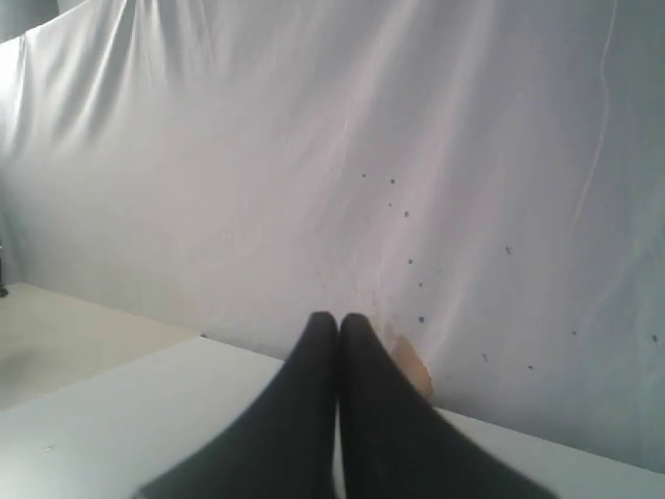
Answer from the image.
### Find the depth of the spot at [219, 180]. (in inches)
42.5

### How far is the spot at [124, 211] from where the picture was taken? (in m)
1.277

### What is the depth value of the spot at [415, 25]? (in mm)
781

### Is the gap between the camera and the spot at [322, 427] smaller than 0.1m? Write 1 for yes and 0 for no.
1

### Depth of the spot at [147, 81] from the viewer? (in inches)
45.6

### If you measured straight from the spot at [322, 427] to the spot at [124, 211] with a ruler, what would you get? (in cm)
131.1

